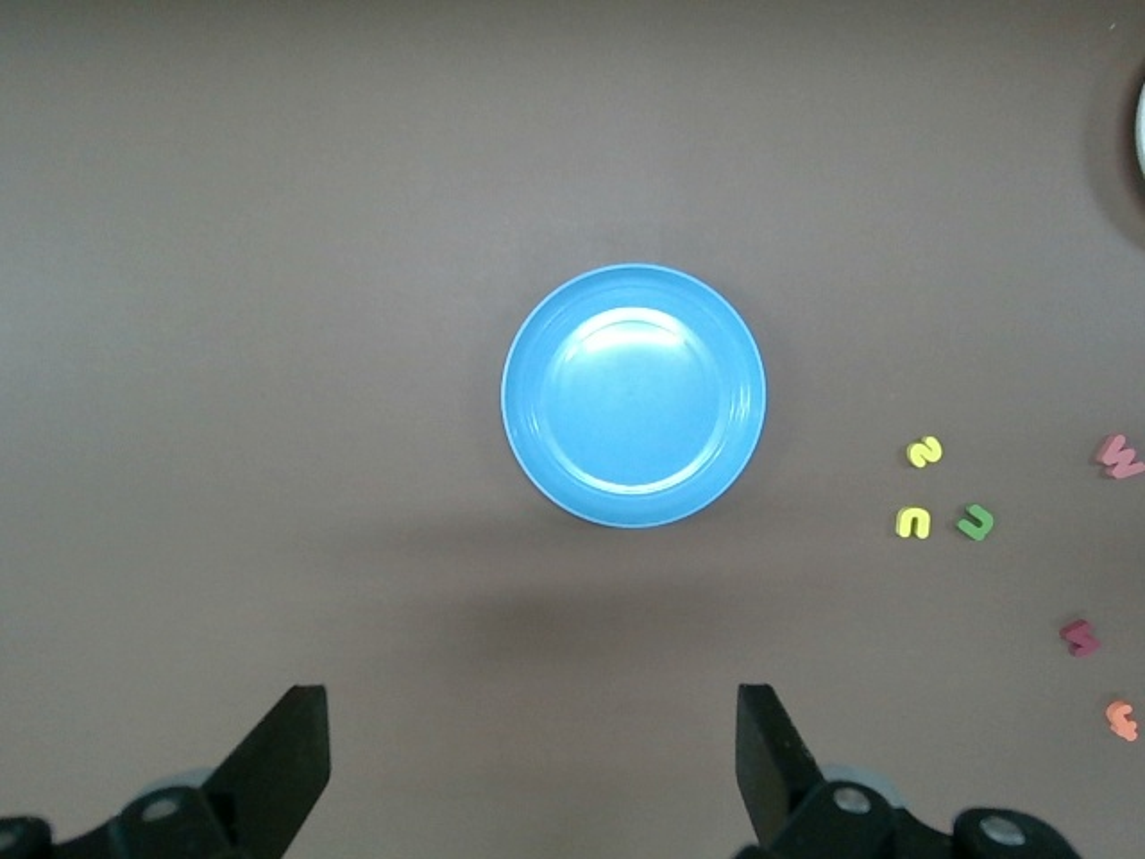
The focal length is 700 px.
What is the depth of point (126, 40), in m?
0.519
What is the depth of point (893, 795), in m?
0.571
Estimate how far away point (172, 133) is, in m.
0.525
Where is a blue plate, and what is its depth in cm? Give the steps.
Pixel: (634, 385)
Edges: (501, 396), (764, 396)
Span in the image = 764 - 501 = 263 px
Physical span ≈ 19.7 cm
Distance from the camera = focal length × physical span / span in the image = 700 × 19.7 / 263 = 52.4 cm
